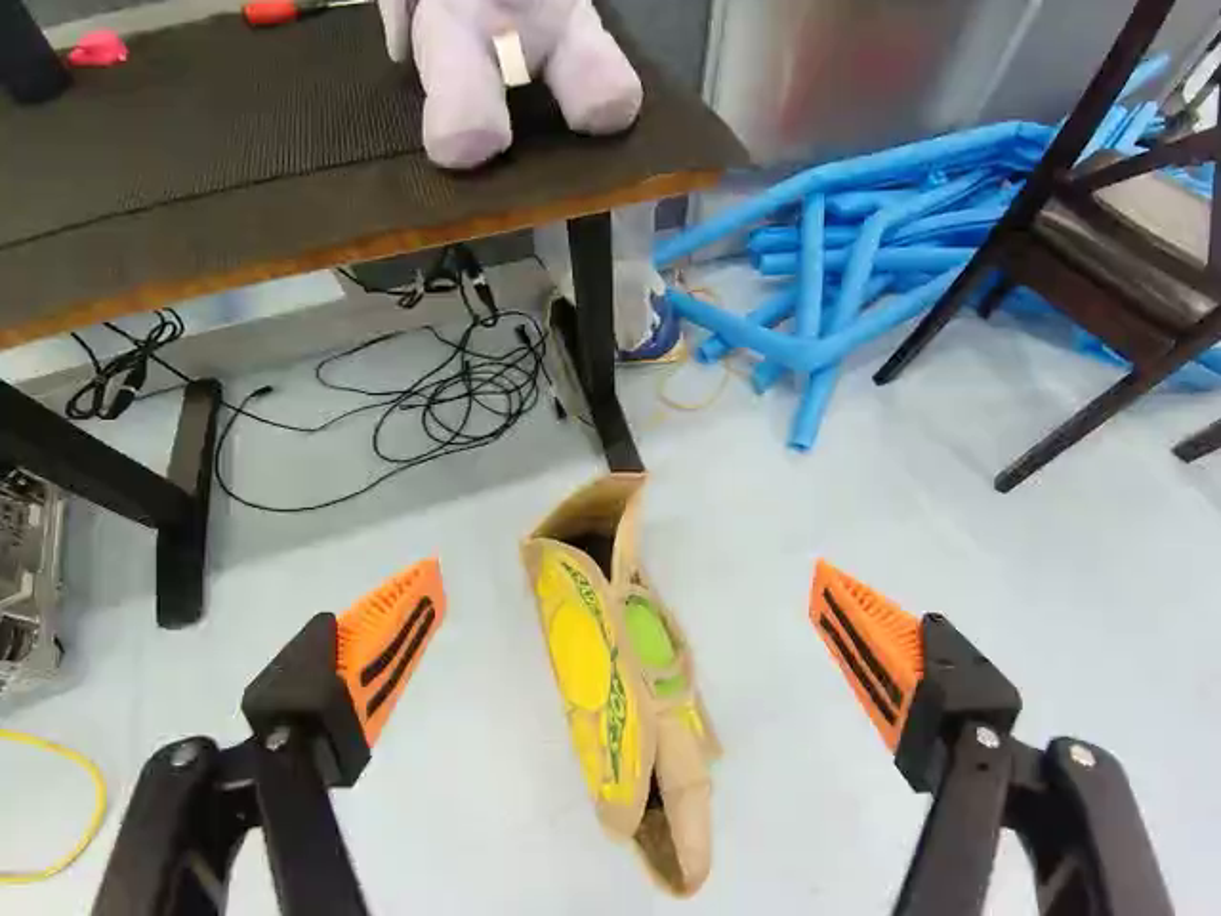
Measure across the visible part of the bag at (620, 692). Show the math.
Actual size ~ 21.0 cm
Edges: (565, 707), (692, 673)
Size in the image = sqrt((692 - 565)**2 + (707 - 673)**2) = 131 px
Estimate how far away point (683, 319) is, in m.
1.204
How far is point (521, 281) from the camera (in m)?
1.180
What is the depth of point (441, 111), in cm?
37.6
